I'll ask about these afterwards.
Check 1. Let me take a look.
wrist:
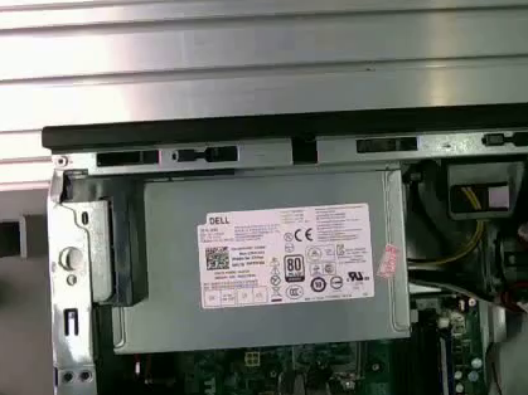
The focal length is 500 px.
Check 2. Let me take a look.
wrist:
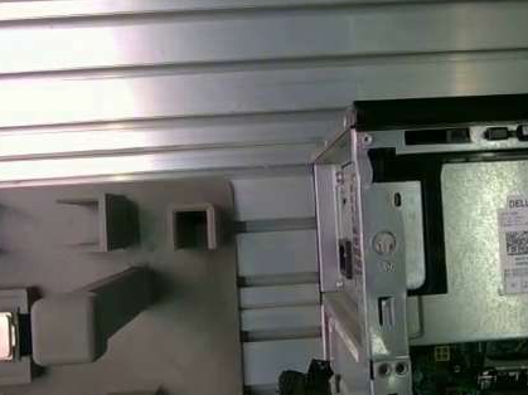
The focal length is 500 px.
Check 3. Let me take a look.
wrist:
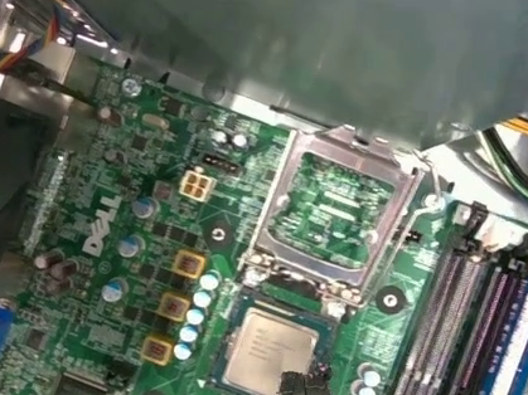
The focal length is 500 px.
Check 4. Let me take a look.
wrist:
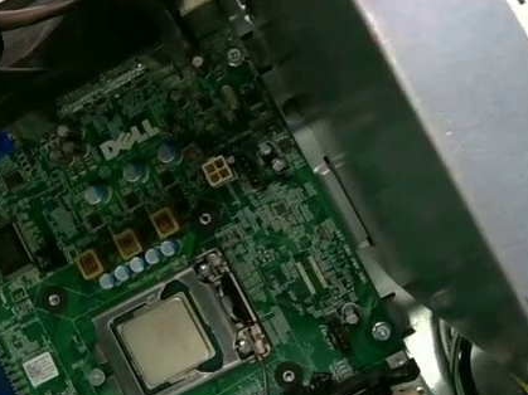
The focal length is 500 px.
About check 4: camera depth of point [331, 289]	211 millimetres
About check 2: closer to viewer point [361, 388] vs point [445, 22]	point [361, 388]
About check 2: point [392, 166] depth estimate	199 millimetres
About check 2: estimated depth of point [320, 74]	372 millimetres
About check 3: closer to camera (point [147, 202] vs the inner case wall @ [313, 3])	the inner case wall @ [313, 3]
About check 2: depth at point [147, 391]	353 millimetres
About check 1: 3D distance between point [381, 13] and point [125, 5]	200 millimetres
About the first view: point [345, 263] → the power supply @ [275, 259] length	32 millimetres
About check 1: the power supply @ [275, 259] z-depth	224 millimetres
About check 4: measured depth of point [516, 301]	69 millimetres
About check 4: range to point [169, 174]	216 millimetres
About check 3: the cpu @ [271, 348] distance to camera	198 millimetres
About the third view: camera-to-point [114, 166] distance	208 millimetres
